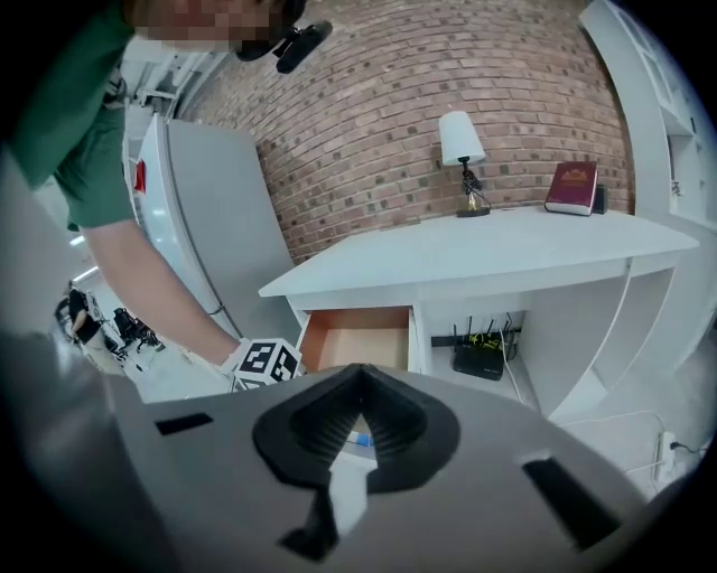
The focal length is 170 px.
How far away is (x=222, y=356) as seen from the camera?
0.239m

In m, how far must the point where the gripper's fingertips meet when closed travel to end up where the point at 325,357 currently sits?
0.417

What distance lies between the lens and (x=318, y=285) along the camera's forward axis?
12.06 inches

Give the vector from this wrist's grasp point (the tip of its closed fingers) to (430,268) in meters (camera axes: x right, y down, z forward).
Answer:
(0.113, -0.075, 0.140)

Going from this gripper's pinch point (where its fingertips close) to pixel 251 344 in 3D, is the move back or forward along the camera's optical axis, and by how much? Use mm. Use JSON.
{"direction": "forward", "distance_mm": 127}

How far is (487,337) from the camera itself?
779 millimetres

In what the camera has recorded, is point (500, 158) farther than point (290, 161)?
No

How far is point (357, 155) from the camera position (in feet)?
2.193

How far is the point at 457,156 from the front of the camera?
43.3 centimetres

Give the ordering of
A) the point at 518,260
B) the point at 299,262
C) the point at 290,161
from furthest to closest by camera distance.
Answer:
the point at 299,262 → the point at 290,161 → the point at 518,260

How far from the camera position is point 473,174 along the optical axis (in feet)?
1.594

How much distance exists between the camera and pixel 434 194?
656 mm

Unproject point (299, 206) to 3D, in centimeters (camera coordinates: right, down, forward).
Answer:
(-34.6, -42.5, 87.0)

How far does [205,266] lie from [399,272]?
684 millimetres

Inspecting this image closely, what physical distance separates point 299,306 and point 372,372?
14.24 inches

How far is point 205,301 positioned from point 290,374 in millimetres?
551

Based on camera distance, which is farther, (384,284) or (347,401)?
(384,284)

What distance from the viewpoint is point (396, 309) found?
1.307ft

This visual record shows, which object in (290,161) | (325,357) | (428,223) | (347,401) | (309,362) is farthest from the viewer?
(290,161)

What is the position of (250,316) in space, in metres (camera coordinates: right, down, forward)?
(-0.493, 0.151, 0.664)

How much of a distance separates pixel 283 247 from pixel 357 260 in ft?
2.250

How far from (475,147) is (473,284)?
51.0 centimetres

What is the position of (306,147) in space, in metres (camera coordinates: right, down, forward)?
(-0.281, -0.691, 0.705)

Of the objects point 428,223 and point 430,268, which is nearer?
point 430,268

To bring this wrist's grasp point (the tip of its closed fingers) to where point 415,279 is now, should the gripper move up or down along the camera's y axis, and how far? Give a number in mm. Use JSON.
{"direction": "up", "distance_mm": 57}

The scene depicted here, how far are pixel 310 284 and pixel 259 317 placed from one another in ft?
1.829

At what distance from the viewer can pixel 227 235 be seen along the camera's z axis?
590 millimetres
